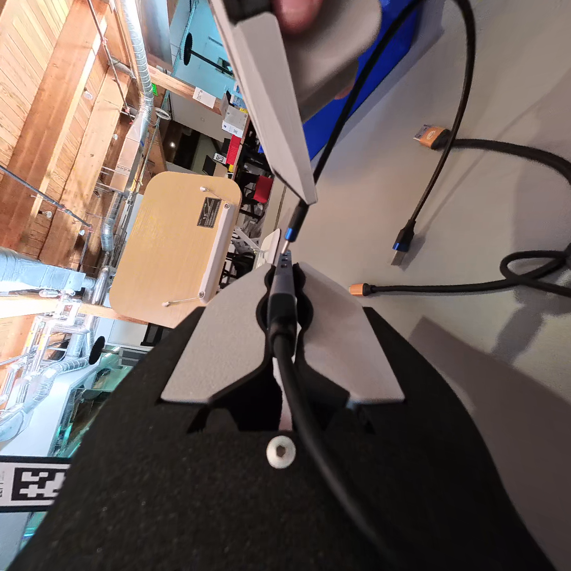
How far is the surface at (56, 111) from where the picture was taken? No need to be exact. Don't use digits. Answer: eleven feet
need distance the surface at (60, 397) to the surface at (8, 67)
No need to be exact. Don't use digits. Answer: sixteen feet
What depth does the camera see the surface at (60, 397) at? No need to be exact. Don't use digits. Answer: fourteen feet
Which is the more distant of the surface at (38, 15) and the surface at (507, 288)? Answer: the surface at (38, 15)
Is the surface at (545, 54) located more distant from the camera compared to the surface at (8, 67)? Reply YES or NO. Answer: NO
